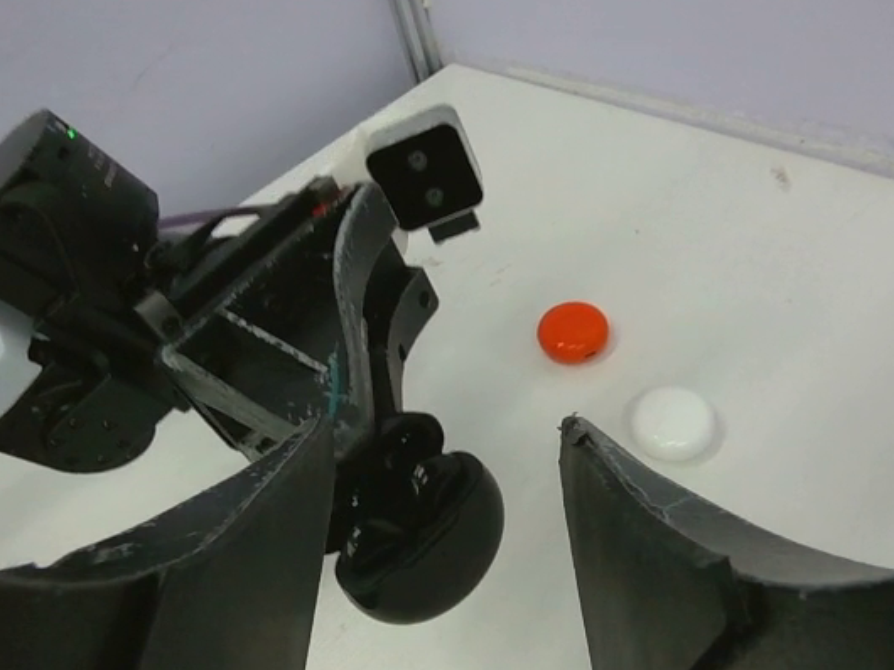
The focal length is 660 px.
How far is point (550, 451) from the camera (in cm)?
41.3
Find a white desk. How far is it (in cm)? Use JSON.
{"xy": [793, 336], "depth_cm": 42.5}
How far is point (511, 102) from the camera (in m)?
0.71
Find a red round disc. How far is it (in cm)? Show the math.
Location: (572, 329)
Endpoints: (537, 332), (609, 332)
Span in the image = 609 - 537 = 72 px
Real span: about 4.9 cm
Distance from the camera = focal length * real span / span in the image = 660 * 4.9 / 72 = 44.9 cm
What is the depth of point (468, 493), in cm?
16.7
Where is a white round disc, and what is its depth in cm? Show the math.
Location: (673, 422)
Endpoints: (631, 425), (717, 425)
Span in the image = 717 - 631 = 86 px
Real span: about 4.8 cm
Distance from the camera = focal length * real span / span in the image = 660 * 4.8 / 86 = 36.8 cm
